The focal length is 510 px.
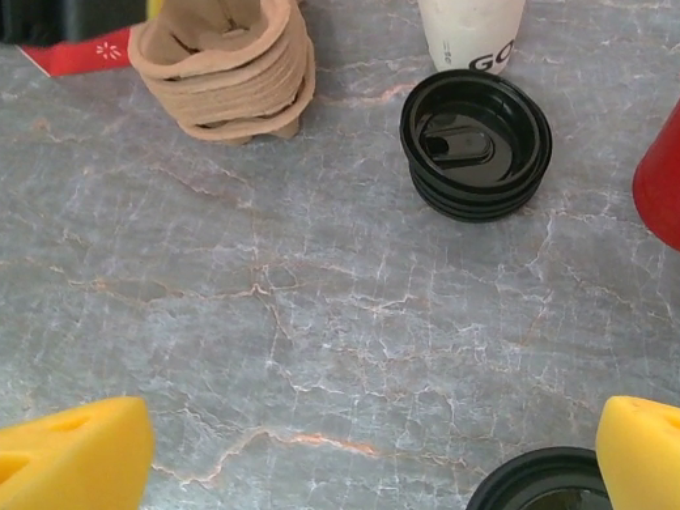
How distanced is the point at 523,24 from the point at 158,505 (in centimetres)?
43.0

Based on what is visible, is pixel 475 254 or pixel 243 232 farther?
pixel 243 232

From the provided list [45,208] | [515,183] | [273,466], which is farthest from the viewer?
[45,208]

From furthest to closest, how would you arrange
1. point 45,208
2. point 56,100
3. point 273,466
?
point 56,100 > point 45,208 > point 273,466

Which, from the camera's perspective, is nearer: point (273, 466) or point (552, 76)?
point (273, 466)

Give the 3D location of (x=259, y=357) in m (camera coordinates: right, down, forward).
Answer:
(-0.052, 0.067, 0.345)

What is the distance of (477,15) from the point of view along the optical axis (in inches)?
12.14

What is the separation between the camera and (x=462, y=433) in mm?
300

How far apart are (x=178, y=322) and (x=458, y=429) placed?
20.2cm

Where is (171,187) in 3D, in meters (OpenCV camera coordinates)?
(-0.132, -0.054, 0.410)

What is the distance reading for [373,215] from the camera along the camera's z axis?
362 millimetres

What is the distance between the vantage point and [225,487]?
1.053ft

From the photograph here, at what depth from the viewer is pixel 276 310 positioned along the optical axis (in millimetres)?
354

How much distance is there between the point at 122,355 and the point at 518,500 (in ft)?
0.922

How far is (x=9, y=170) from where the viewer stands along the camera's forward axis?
456 mm

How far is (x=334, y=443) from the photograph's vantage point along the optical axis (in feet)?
1.033

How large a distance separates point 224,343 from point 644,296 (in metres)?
0.271

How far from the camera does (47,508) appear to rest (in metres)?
0.069

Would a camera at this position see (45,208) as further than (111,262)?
Yes

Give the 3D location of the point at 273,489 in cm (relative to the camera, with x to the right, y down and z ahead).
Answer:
(-3.9, 14.0, 31.4)

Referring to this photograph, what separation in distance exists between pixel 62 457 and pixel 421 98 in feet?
0.899

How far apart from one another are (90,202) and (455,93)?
0.301m

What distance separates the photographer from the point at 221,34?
367mm
